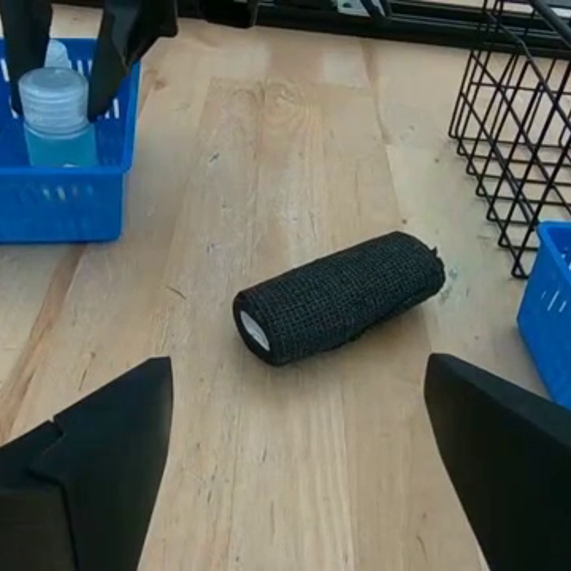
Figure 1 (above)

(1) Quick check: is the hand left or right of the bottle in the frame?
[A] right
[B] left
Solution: [A] right
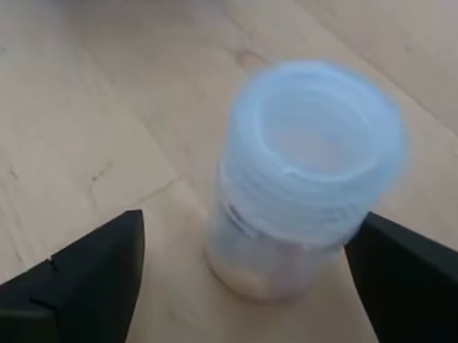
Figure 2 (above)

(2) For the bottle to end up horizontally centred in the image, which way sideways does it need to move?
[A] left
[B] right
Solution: [A] left
